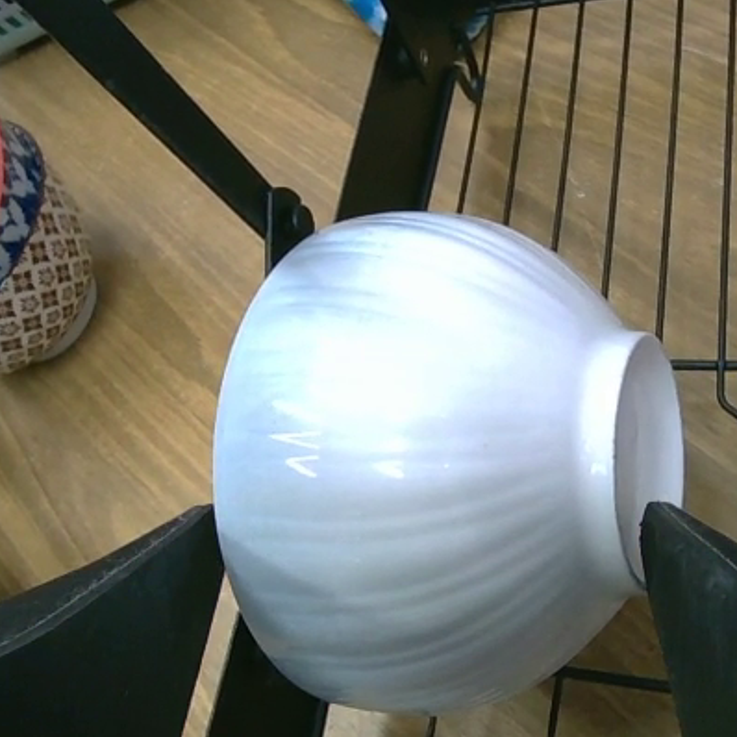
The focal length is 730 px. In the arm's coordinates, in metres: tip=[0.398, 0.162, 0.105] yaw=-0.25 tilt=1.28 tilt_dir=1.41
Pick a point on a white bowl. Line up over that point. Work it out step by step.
White bowl: at (417, 462)
Going straight down, the gripper lands at: (429, 522)
Gap right in the picture ≈ 0.009 m
Gap up in the picture ≈ 0.002 m
Picture right, in the arm's axes = (cos(yaw), sin(yaw)) = (cos(-0.25), sin(-0.25)) = (0.969, -0.247)
Picture up, in the arm's axes = (-sin(yaw), cos(yaw)) = (0.247, 0.969)
Move = gap right × picture right + gap up × picture up = 0.009 × (0.969, -0.247) + 0.002 × (0.247, 0.969) = (0.009, 0.000) m
New position = tip + move = (0.398, 0.162) + (0.009, 0.000) = (0.407, 0.162) m
Distance to move = √(0.009² + 0.000²) = 0.009 m
Lined up already (within 0.02 m)? 0.009 < 0.02, so yes
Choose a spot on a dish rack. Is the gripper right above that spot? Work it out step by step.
Dish rack: at (399, 115)
Going straight down, the gripper lands at: (429, 522)
Gap right in the picture ≈ -0.020 m
Gap up in the picture ≈ 0.140 m
Picture right, in the arm's axes = (cos(yaw), sin(yaw)) = (cos(-0.25), sin(-0.25)) = (0.969, -0.247)
Picture up, in the arm's axes = (-sin(yaw), cos(yaw)) = (0.247, 0.969)
Move = gap right × picture right + gap up × picture up = -0.020 × (0.969, -0.247) + 0.140 × (0.247, 0.969) = (0.015, 0.141) m
New position = tip + move = (0.398, 0.162) + (0.015, 0.141) = (0.413, 0.303) m
Distance to move = √(0.015² + 0.141²) = 0.142 m
Lined up (within 0.02 m)? 0.142 ≥ 0.02, so no
